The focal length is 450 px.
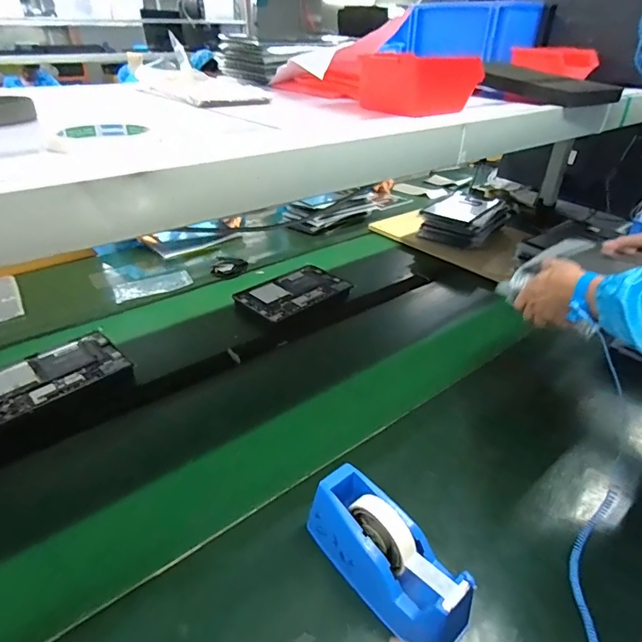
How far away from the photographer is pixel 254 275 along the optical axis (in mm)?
1199

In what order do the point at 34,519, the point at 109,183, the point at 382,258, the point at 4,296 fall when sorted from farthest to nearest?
the point at 382,258
the point at 4,296
the point at 34,519
the point at 109,183

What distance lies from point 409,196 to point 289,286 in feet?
3.13

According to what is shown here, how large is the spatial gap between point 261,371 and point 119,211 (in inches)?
23.09

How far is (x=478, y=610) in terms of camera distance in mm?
504

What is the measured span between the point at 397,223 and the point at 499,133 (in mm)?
833

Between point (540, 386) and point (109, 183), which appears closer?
point (109, 183)

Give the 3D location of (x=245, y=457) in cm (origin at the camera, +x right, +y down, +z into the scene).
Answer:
(-11.1, 20.1, 65.9)

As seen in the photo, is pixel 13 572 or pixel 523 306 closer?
pixel 13 572

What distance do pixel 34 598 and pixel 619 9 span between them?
1404mm

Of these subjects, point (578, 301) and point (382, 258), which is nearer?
point (578, 301)

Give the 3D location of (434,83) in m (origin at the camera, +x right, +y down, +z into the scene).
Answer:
(0.148, -0.307, 0.580)

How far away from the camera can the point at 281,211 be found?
5.048ft

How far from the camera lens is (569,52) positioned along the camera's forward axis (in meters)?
0.92

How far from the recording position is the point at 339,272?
1288mm

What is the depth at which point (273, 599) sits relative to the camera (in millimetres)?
516

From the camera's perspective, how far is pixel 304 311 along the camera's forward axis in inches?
40.20

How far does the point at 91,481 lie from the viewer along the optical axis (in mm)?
711

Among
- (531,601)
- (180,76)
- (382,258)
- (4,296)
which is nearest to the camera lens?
(531,601)

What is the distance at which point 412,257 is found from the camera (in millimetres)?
1272

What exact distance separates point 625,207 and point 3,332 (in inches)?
67.68

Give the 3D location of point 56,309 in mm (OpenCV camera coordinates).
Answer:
(-613, -28, 1040)

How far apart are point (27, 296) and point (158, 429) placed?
0.59 m
